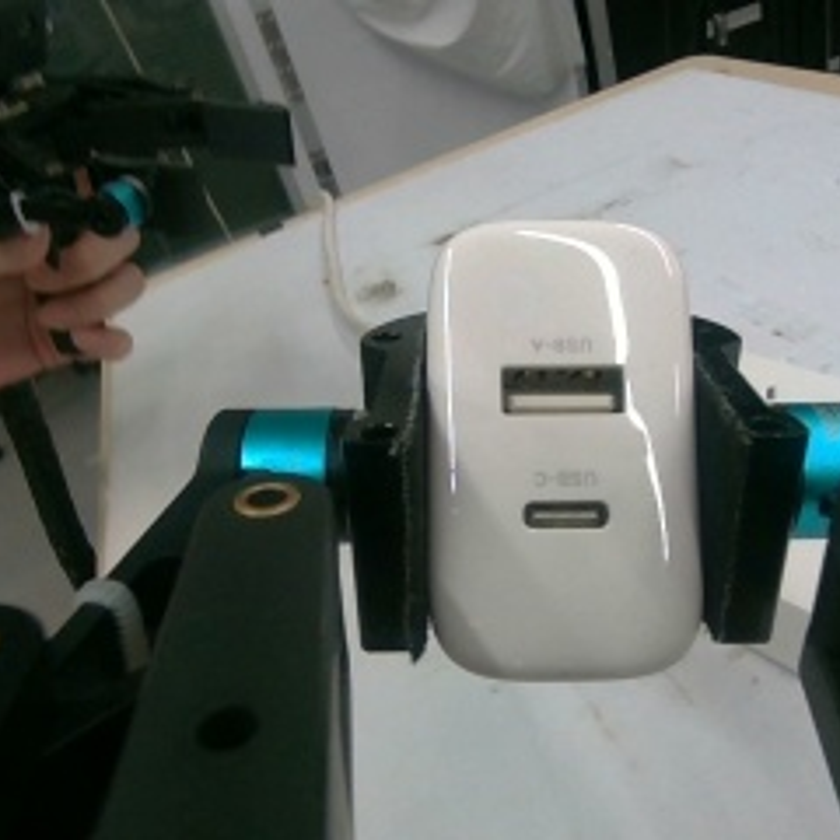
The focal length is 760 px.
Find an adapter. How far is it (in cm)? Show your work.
Location: (558, 316)
Endpoints: (556, 221), (567, 676)
Apparent size = sqrt((567 - 556)**2 + (676 - 221)**2) = 455 px
Real size ~ 5.9 cm
Distance from the camera = focal length * real size / apparent size = 760 * 5.9 / 455 = 9.9 cm
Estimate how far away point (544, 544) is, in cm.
9.7
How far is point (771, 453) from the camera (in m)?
0.09
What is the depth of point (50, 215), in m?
0.25
